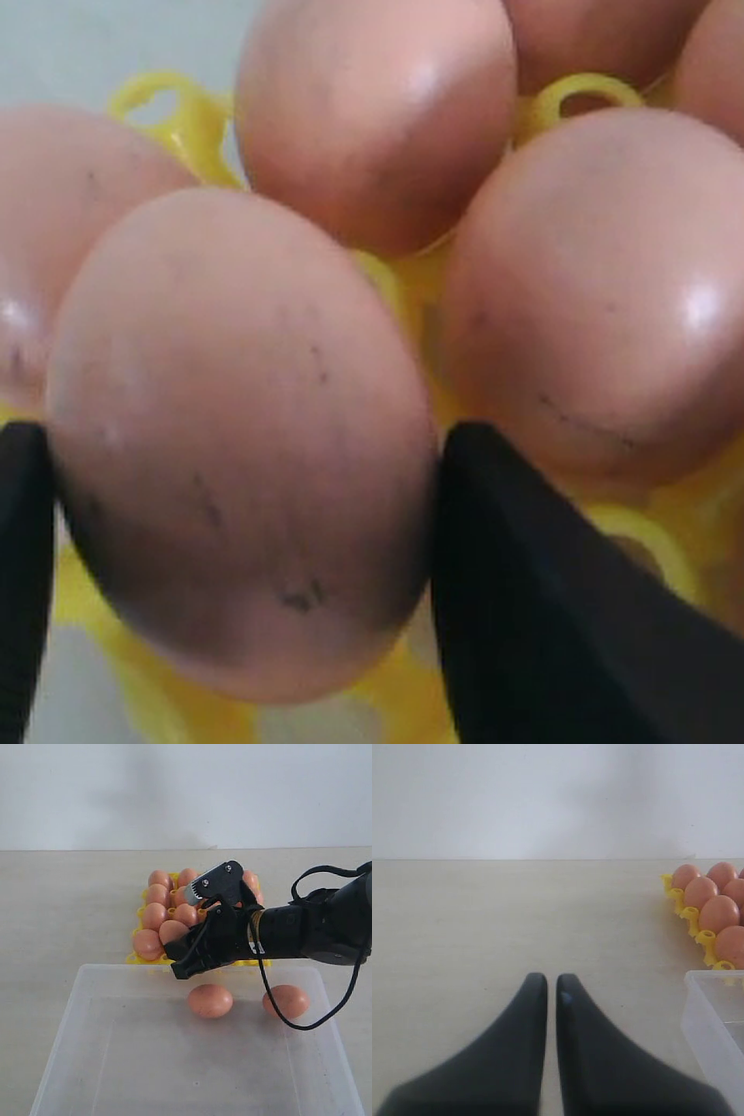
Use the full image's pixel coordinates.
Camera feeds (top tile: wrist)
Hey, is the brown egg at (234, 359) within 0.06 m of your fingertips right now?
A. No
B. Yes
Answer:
B.
